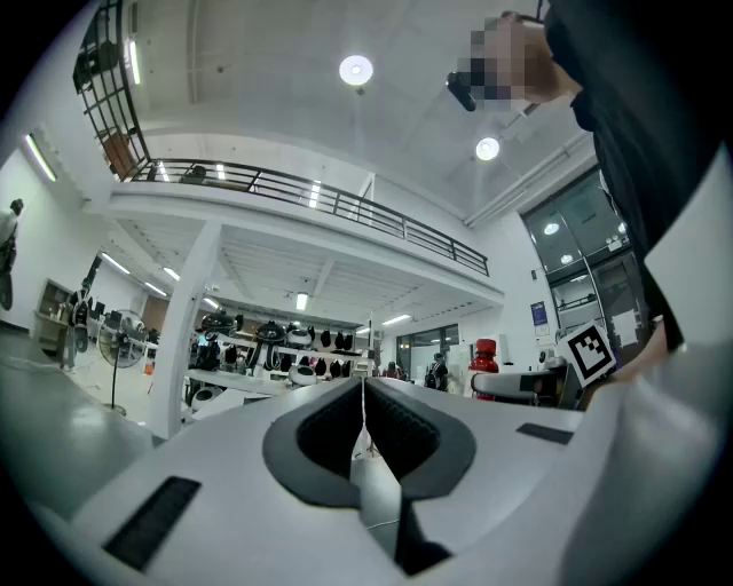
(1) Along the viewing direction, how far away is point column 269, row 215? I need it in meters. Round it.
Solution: Around 1.89 m.
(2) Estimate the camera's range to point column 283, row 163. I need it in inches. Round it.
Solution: Around 132 in.
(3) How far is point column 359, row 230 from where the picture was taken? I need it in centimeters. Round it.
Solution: Around 221 cm.
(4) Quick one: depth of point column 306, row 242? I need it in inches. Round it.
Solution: Around 78 in.
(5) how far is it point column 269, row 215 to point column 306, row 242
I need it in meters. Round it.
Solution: Around 0.60 m.
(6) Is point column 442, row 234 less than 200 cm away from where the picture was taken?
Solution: Nope.
